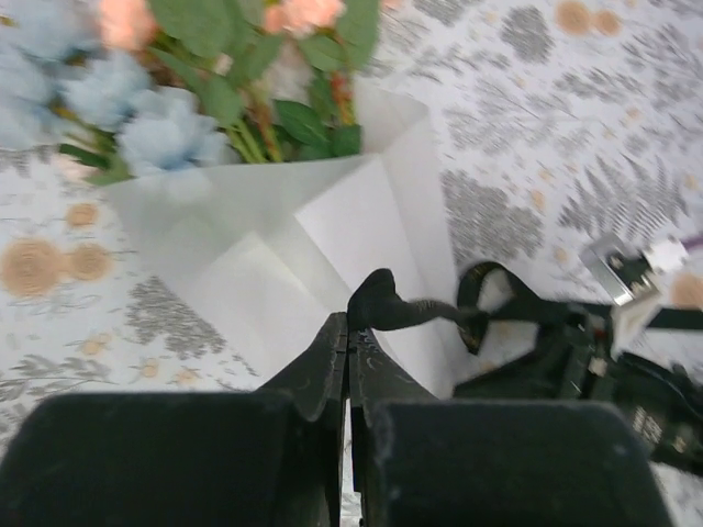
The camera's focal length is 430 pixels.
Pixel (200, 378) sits 34.7 cm from the camera.
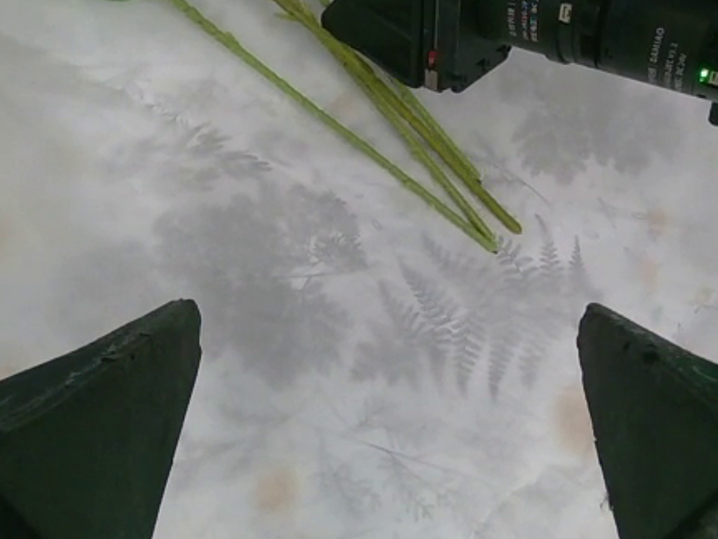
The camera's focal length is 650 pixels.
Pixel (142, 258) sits 32.7 cm from the camera.
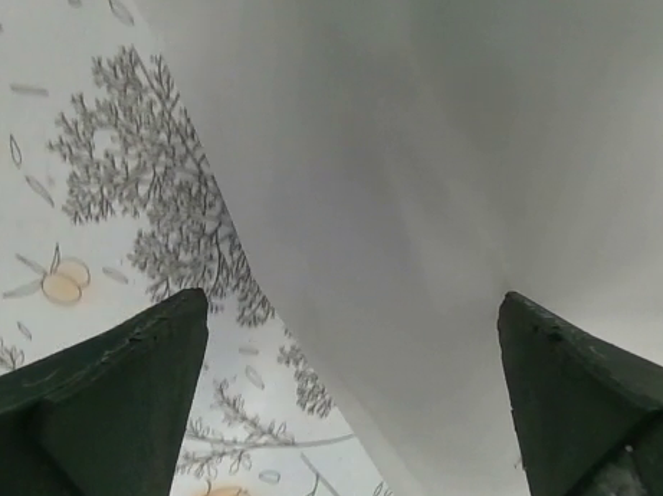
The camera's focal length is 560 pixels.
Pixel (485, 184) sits 16.5 cm from the camera.
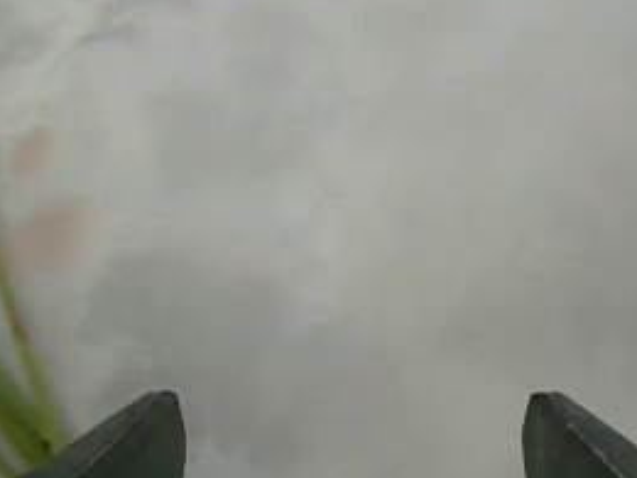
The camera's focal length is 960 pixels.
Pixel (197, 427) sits 34.9 cm from the camera.
